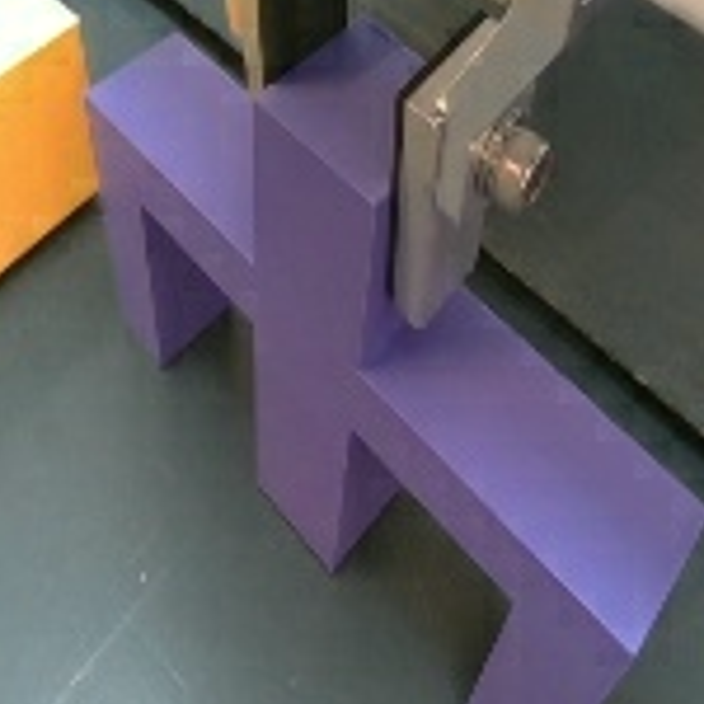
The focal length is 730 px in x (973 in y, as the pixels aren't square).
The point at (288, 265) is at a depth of 153 mm.
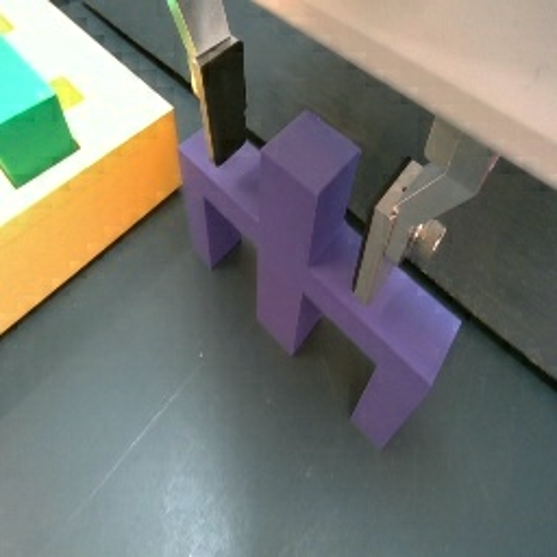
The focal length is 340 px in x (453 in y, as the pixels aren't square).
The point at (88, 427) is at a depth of 182 mm.
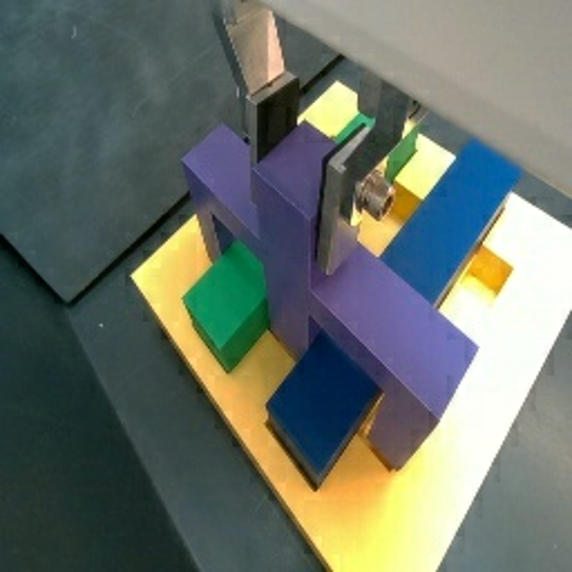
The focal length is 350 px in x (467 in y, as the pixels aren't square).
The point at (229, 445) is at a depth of 251 mm.
